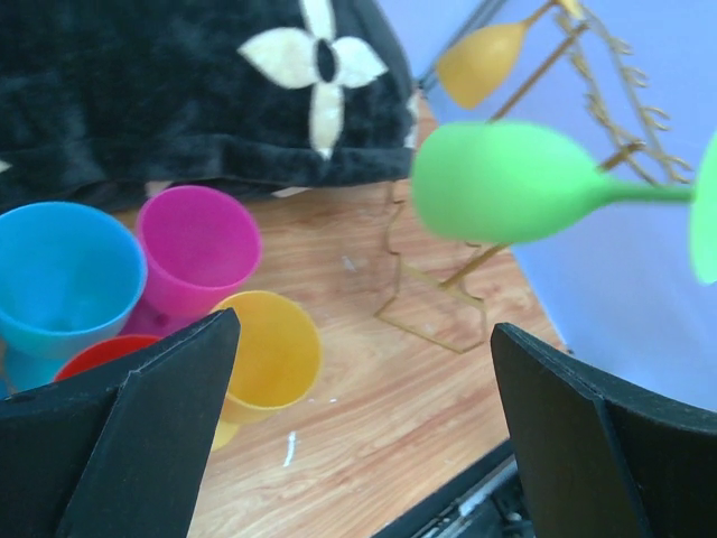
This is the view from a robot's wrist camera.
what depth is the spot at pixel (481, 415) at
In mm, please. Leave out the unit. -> 589
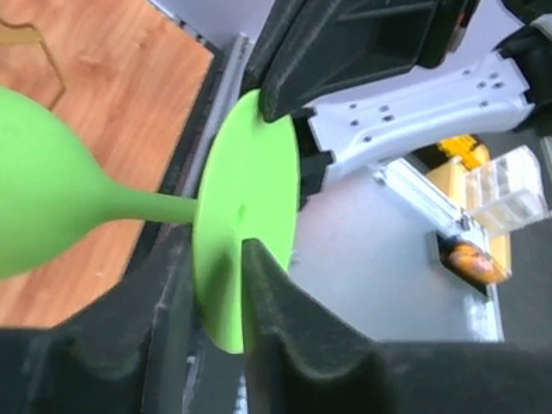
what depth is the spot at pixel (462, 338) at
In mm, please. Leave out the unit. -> 823
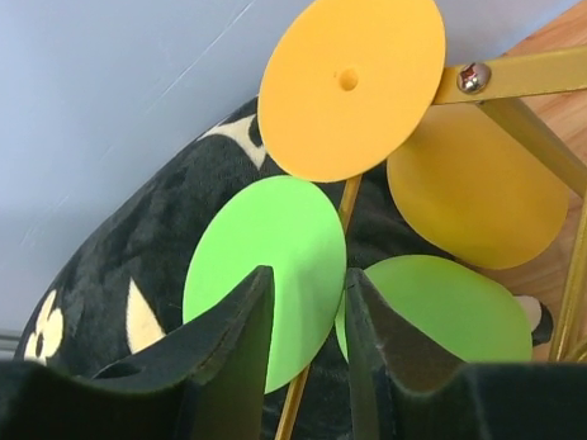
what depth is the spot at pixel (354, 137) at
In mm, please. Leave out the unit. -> 159
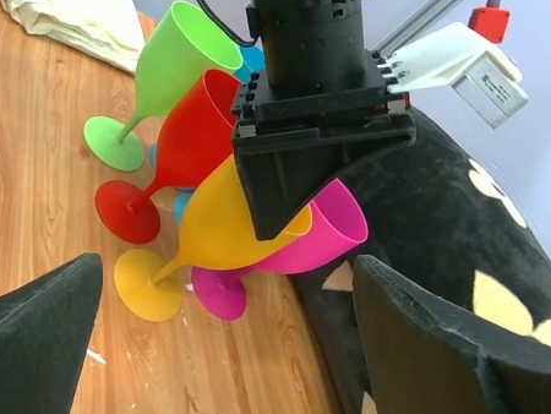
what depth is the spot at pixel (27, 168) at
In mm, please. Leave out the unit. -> 410
